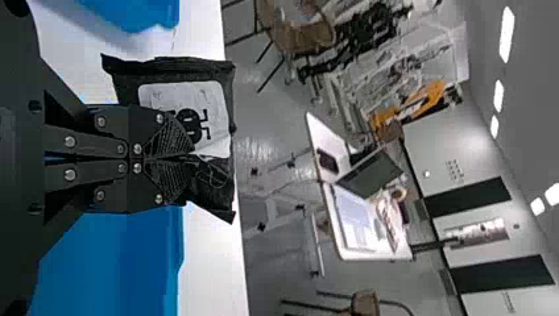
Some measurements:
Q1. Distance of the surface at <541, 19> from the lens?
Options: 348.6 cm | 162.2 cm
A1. 348.6 cm

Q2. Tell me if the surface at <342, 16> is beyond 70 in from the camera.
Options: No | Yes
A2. Yes

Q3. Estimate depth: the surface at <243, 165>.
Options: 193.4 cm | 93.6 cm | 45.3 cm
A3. 193.4 cm

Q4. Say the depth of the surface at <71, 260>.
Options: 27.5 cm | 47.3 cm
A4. 27.5 cm

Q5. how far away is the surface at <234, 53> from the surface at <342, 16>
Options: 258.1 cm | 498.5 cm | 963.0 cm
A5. 258.1 cm

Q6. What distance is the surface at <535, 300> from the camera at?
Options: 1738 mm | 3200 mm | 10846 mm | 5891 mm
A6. 5891 mm

